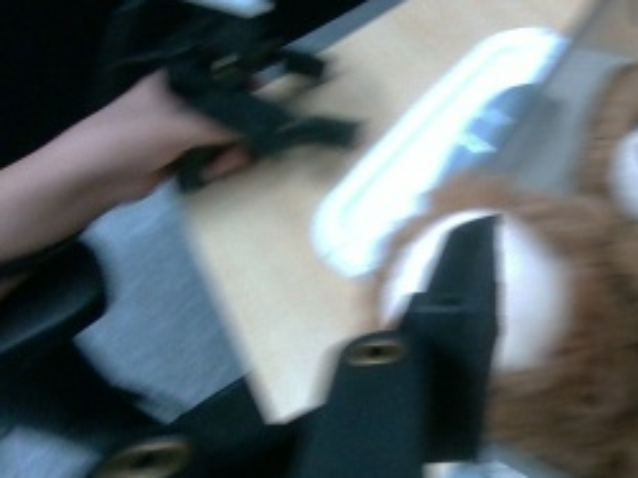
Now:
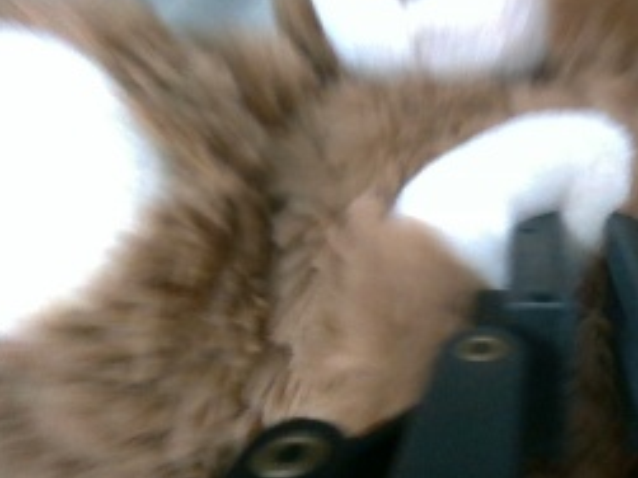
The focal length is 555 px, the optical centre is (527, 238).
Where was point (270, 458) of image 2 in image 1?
on the gripper
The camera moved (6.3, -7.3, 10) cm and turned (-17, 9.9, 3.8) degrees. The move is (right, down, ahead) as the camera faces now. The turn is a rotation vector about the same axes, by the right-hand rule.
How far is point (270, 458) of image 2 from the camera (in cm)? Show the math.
Match in image 1: it moves with the camera, so can't triangulate
Depth by eye ≈ 5.7 cm
